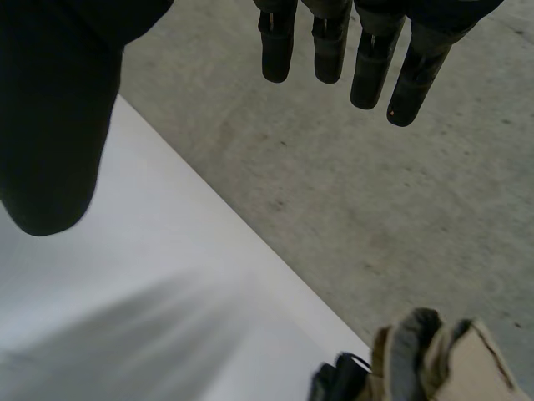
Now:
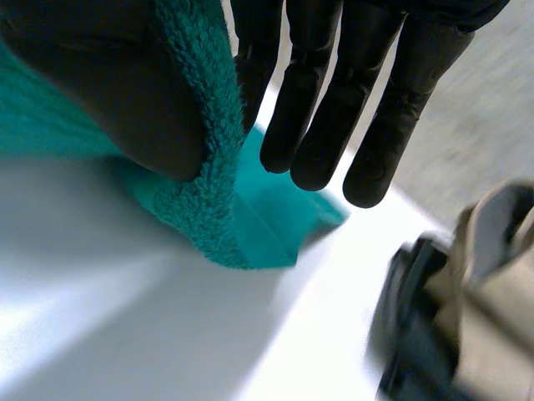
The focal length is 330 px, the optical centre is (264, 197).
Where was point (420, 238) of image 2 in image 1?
[339, 359]
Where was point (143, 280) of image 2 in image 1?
out of view
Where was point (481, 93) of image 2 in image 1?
[389, 214]
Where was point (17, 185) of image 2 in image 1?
out of view
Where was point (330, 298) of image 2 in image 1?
out of view
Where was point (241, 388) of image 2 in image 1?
out of view
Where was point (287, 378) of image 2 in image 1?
out of view
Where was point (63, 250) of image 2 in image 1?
out of view
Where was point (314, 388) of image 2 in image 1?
out of view
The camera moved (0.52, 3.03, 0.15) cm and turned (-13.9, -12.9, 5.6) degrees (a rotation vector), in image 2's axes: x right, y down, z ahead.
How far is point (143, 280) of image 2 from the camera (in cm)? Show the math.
In image 1: out of view, so can't triangulate
Estimated depth ≈ 18.6 cm
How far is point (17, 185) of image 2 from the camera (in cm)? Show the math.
In image 1: out of view, so can't triangulate
Estimated depth ≈ 18.7 cm
